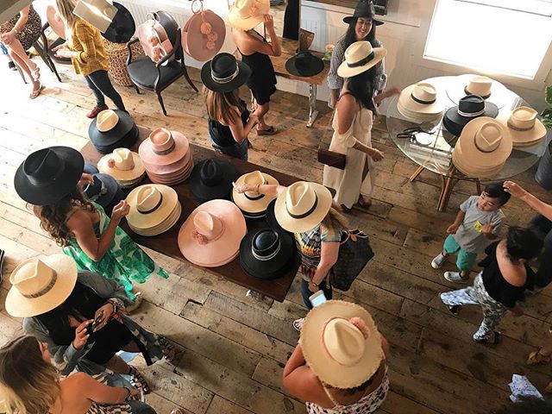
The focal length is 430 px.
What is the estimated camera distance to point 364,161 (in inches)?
133

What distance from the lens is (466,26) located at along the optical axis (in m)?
3.80

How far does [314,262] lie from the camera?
2.58 metres

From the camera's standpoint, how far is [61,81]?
17.9 feet

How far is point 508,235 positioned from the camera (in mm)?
2414

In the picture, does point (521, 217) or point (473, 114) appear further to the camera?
point (521, 217)

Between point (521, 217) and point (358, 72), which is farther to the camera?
point (521, 217)

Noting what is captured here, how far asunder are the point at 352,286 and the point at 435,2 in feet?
8.05

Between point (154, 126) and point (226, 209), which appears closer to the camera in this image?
point (226, 209)

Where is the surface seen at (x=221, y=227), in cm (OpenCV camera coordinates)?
(-36, 13, 280)

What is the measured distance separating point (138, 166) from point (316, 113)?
2.29 meters

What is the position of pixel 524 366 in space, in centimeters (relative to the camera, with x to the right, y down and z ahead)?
(177, 113, 307)

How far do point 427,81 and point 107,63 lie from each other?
10.3ft

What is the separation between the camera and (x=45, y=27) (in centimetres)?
486

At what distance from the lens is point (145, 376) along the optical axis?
3189mm

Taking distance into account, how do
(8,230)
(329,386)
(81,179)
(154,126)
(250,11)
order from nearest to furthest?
(329,386) → (81,179) → (250,11) → (8,230) → (154,126)

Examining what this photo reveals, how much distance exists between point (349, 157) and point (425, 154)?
56 centimetres

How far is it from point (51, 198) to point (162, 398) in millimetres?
1649

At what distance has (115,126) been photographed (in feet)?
10.7

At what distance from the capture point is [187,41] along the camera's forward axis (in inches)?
161

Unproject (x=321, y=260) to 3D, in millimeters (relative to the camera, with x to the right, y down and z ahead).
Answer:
(260, 310, 2475)

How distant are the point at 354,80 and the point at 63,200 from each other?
197 centimetres

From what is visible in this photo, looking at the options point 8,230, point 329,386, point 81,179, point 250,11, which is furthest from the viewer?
point 8,230
